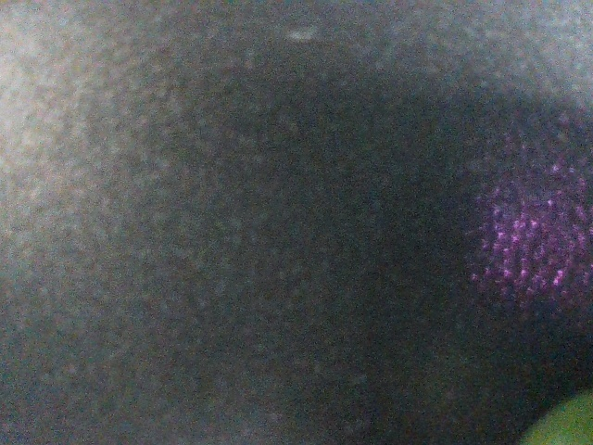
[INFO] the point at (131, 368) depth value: 5.9 centimeters
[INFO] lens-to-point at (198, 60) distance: 5.9 centimeters
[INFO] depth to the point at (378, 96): 5.9 centimeters
